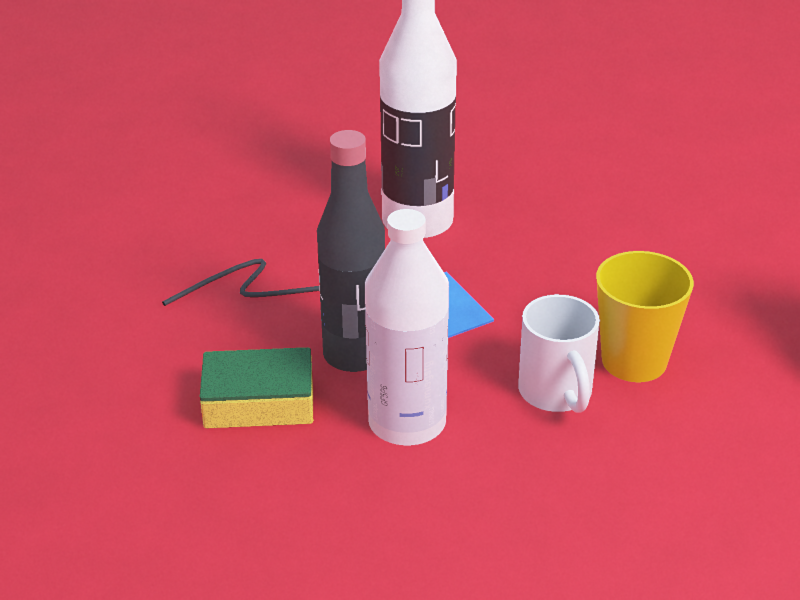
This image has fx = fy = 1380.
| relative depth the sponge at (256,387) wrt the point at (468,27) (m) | -0.63 |
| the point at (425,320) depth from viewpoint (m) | 1.12 |
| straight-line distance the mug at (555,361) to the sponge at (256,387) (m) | 0.26 |
